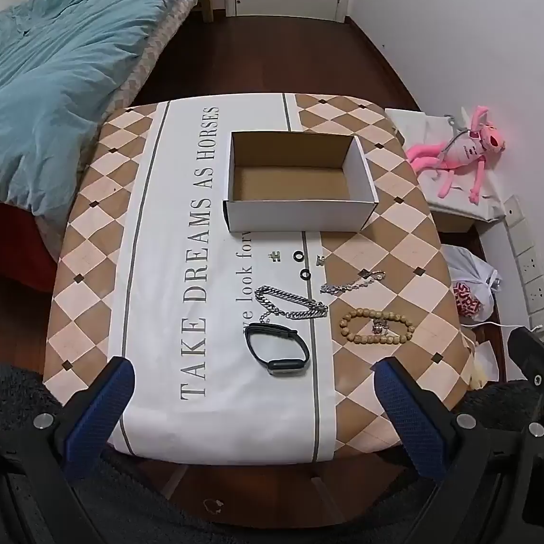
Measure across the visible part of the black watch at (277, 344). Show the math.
Actual size ~ 5.7 cm
Opposite edges: (277, 325), (277, 375)
Size in the image = 375 - 325 = 50 px
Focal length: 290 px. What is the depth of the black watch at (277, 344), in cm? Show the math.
Distance = focal length * actual size / size in the image = 290 * 5.7 / 50 = 33.1 cm
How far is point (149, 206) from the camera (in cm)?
39.8
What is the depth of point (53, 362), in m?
0.31
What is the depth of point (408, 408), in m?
0.08
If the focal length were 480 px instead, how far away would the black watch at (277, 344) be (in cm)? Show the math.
Distance = focal length * actual size / size in the image = 480 * 5.7 / 50 = 54.7 cm
